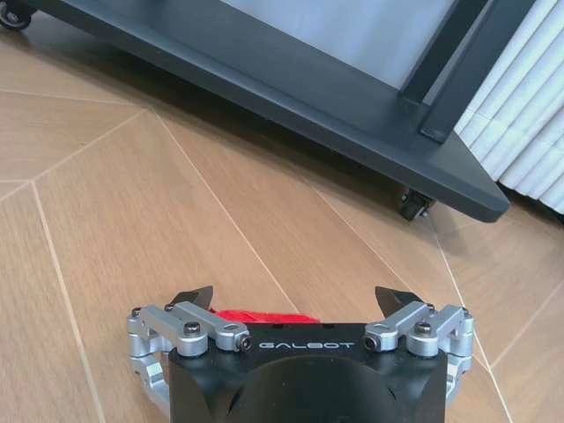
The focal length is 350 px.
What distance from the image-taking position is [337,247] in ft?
1.146

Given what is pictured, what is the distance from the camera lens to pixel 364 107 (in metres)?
0.473

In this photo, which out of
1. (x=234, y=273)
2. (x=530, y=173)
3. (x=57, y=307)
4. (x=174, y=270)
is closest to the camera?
(x=57, y=307)

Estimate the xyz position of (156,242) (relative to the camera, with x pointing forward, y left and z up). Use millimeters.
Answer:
(259, 91, -21)

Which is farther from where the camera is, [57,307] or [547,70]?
[547,70]

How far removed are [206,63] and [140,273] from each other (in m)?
0.240

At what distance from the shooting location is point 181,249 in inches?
10.40

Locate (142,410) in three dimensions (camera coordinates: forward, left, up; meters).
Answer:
(0.172, 0.068, -0.098)

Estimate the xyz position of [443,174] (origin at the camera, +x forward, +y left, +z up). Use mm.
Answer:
(384, -185, 45)

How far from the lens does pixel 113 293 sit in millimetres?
213

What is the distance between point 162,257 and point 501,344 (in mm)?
327

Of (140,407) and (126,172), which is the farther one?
(126,172)

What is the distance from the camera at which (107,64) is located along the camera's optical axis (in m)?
0.463

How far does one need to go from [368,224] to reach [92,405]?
324 millimetres

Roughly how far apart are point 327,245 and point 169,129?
0.730ft

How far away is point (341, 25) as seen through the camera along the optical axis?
0.722 metres

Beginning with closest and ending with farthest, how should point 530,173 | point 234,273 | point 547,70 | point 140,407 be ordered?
point 140,407 → point 234,273 → point 547,70 → point 530,173

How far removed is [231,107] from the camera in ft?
1.681

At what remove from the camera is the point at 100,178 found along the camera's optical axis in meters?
0.287

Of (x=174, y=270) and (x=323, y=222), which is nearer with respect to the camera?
(x=174, y=270)

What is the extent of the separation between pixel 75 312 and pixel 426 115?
0.462 m

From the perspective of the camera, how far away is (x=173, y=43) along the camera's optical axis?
0.365m

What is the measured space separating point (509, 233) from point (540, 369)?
311 mm
